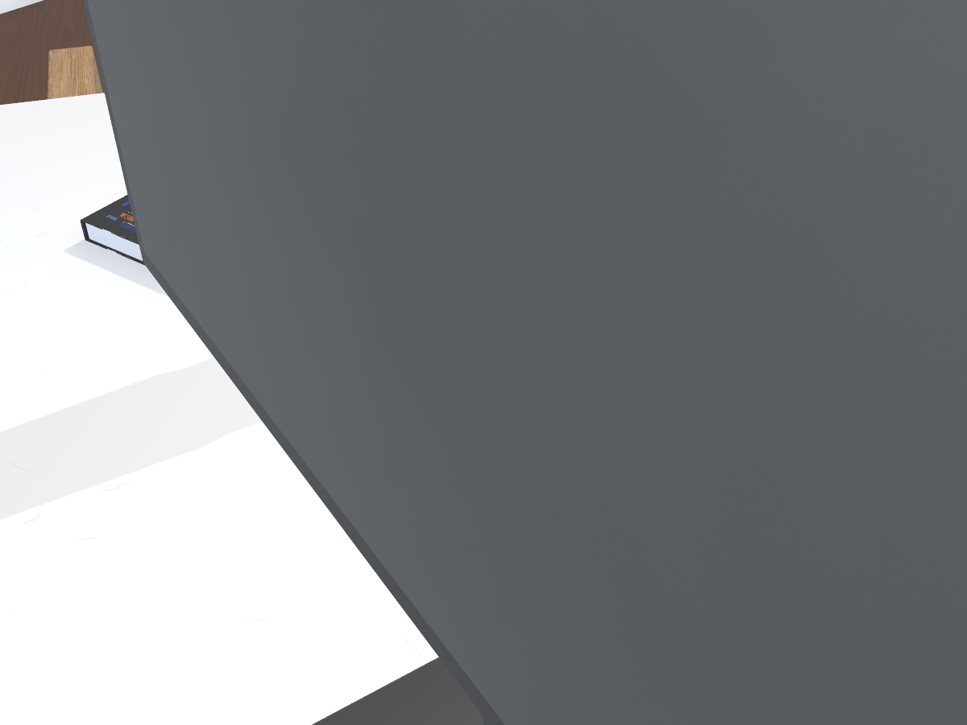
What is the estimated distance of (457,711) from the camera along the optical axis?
43.8 centimetres

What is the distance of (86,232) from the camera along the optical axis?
74.5 centimetres

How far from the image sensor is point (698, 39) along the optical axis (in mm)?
143

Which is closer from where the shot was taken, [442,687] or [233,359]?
[233,359]

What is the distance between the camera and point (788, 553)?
164mm

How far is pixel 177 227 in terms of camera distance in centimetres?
42.4

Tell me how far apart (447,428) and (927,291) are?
15.1 centimetres

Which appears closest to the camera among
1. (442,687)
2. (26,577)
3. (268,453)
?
(442,687)

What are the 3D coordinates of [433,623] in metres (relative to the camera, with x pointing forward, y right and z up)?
(0.322, -0.015, -0.079)

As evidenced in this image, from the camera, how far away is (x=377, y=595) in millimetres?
499

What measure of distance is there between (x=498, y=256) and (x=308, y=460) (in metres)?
0.19

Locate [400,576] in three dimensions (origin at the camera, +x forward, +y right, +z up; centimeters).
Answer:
(33.3, -2.6, -6.7)

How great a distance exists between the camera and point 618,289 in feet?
0.59

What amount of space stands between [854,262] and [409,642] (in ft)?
1.25

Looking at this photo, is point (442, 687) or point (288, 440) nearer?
point (288, 440)

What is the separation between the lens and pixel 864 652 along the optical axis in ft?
0.52

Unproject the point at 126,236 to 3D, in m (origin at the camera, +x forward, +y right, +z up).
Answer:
(0.721, -0.241, 0.085)

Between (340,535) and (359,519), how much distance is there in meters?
0.18

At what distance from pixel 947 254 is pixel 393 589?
0.25m

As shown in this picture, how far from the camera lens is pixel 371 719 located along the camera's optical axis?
435 millimetres

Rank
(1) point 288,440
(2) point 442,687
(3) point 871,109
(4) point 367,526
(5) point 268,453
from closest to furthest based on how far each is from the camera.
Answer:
(3) point 871,109
(4) point 367,526
(1) point 288,440
(2) point 442,687
(5) point 268,453

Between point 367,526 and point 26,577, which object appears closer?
point 367,526

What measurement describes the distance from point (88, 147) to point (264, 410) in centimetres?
54.8
